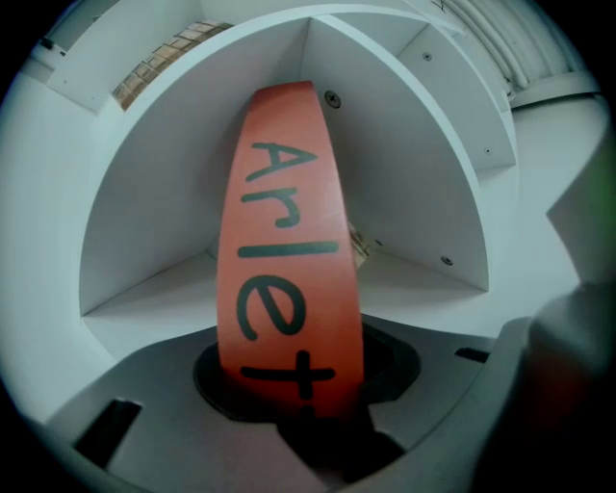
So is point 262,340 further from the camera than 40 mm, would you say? yes
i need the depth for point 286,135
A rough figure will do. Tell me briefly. Point 286,135 sits 97 mm from the camera.
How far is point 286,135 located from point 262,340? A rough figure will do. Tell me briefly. The Euclidean distance from point 286,135 to point 262,340 measures 142 mm.
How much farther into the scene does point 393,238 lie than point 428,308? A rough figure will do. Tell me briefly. The depth gap between point 428,308 and the farther point 393,238 is 66 mm.
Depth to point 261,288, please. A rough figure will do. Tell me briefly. The depth of point 261,288 is 77 mm.
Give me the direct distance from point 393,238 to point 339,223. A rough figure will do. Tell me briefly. Taking depth into account, point 393,238 and point 339,223 are 160 mm apart.
